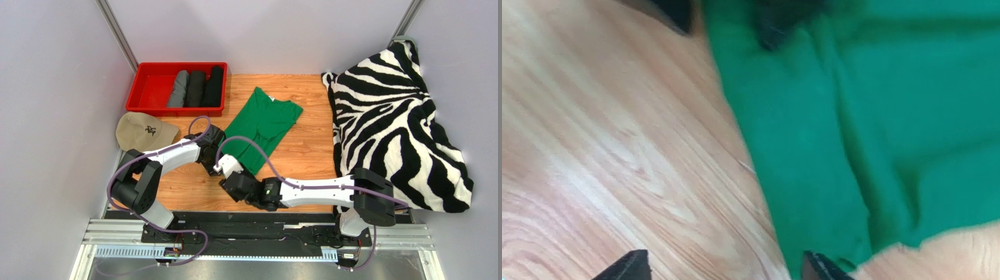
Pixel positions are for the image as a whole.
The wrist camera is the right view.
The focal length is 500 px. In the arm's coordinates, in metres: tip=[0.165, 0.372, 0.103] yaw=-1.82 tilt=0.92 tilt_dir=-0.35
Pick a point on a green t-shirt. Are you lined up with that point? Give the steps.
Green t-shirt: pixel (982, 106)
Where the gripper would land if lowered vertically: (703, 250)
Error right in the picture ≈ 0.141 m
Error up in the picture ≈ 0.070 m
Picture right, in the arm's axes = (cos(yaw), sin(yaw)) = (cos(-1.82), sin(-1.82)) = (-0.247, -0.969)
Picture up, in the arm's axes = (-sin(yaw), cos(yaw)) = (0.969, -0.247)
Move = error right × picture right + error up × picture up = 0.141 × (-0.247, -0.969) + 0.070 × (0.969, -0.247) = (0.033, -0.154) m
Target = tip + move = (0.165, 0.372) + (0.033, -0.154) = (0.198, 0.218) m
Length of the move = √(0.033² + (-0.154)²) = 0.157 m
Lined up (within 0.02 m)? 0.157 ≥ 0.02, so no
